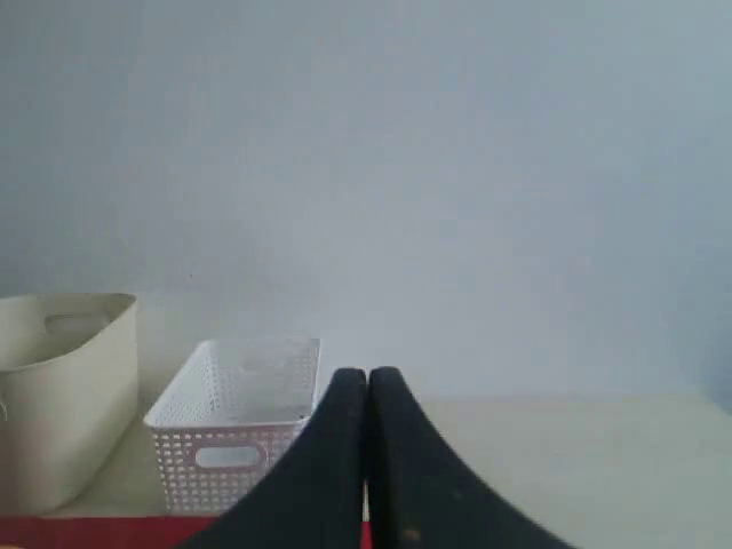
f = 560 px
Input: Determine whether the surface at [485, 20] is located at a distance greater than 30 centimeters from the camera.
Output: yes
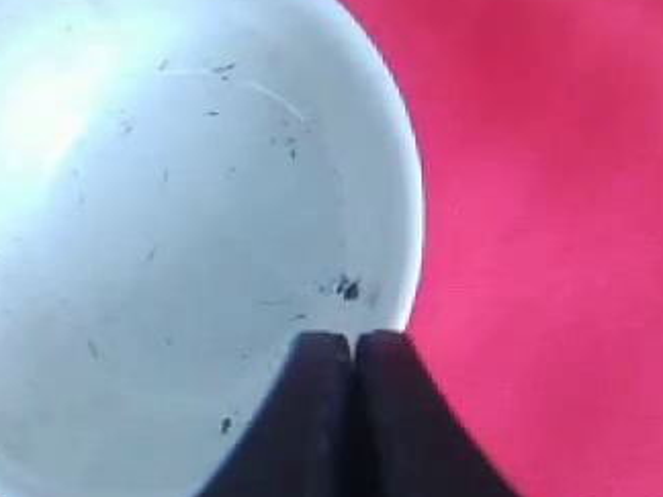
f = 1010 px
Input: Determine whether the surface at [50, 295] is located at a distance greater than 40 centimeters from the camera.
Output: no
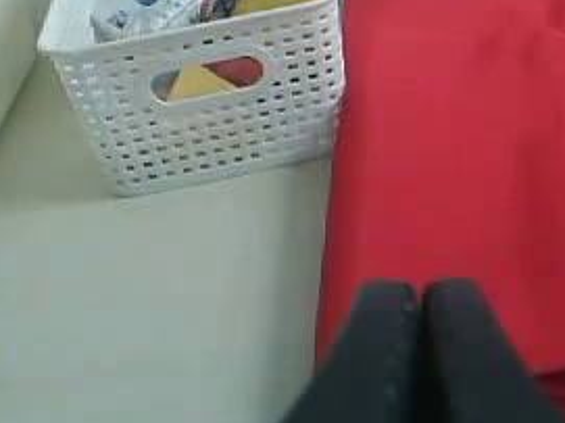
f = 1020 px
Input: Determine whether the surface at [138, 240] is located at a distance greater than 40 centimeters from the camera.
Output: yes
